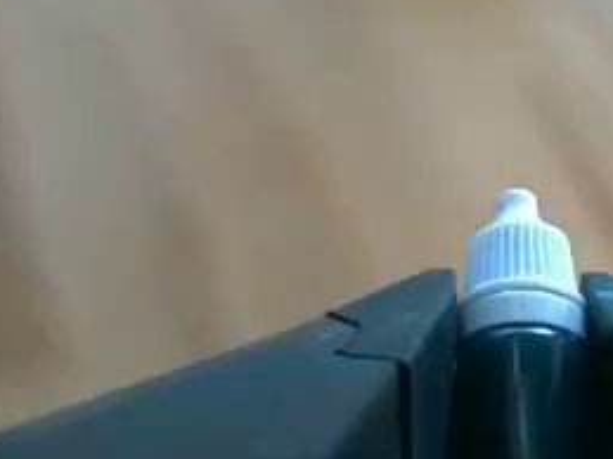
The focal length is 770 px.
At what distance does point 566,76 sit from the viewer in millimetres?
279

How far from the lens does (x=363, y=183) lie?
248mm

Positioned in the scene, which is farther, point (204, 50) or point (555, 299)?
point (204, 50)

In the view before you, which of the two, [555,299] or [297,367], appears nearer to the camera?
[297,367]

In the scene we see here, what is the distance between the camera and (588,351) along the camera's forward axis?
91 millimetres

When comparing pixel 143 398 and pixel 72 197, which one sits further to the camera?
pixel 72 197

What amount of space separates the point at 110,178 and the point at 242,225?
4.0 centimetres

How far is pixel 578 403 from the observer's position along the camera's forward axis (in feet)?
0.291

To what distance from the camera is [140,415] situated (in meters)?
0.062

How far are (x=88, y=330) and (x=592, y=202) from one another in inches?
6.51

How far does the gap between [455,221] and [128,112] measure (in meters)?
0.107

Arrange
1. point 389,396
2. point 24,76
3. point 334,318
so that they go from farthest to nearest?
point 24,76 > point 334,318 > point 389,396

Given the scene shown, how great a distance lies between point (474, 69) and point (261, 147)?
0.281 feet

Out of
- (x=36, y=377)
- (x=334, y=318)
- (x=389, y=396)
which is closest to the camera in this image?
(x=389, y=396)

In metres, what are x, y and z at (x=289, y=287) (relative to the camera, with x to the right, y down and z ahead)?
(-0.004, 0.017, 0.231)

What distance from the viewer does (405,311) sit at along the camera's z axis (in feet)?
0.288

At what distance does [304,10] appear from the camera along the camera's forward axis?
0.272 meters

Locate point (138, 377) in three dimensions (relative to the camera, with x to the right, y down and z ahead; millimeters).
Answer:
(-42, 38, 216)

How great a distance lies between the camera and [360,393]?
0.208 feet

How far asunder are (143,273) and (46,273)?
0.024 metres

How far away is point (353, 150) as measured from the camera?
0.828ft

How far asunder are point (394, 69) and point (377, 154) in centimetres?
3.6

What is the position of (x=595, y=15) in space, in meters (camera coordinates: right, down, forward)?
(0.118, -0.088, 0.295)
